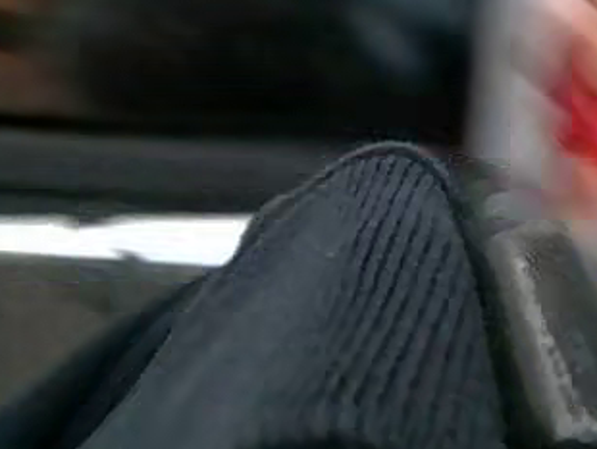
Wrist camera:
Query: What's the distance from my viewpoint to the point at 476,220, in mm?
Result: Approximately 71 mm.
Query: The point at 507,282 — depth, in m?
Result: The point at 507,282 sits about 0.065 m away.
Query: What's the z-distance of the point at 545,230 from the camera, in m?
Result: Looks like 0.066 m.
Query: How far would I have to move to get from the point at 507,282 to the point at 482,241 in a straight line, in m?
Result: They're about 0.005 m apart.
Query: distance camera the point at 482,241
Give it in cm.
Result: Somewhere near 6.9 cm.
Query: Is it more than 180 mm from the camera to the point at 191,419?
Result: no
